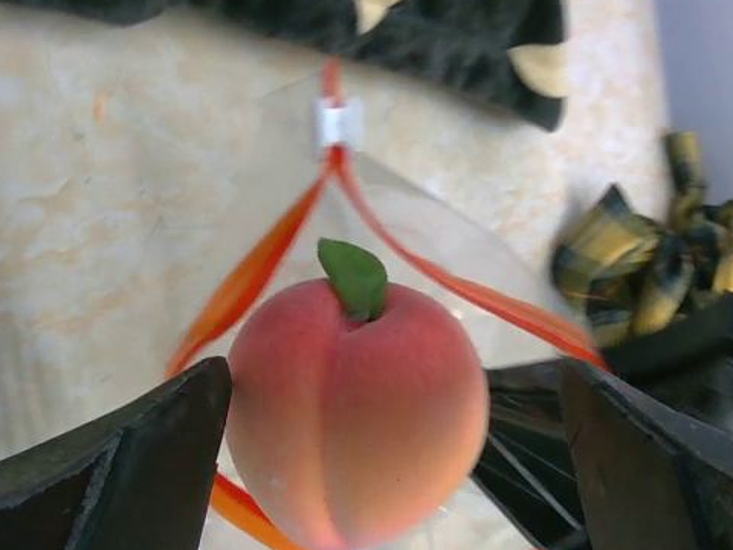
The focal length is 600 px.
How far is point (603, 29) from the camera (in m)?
0.610
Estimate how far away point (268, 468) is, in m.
0.144
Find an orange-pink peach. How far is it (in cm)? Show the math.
Position in the image: (356, 428)
Edge pixels: (230, 413), (486, 423)
Size in the image = √((486 - 230)² + (423 - 413)²) = 256 px
Physical size ≈ 6.5 cm
Depth = focal length · physical size / size in the image = 600 · 6.5 / 256 = 15.2 cm
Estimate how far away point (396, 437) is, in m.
0.140
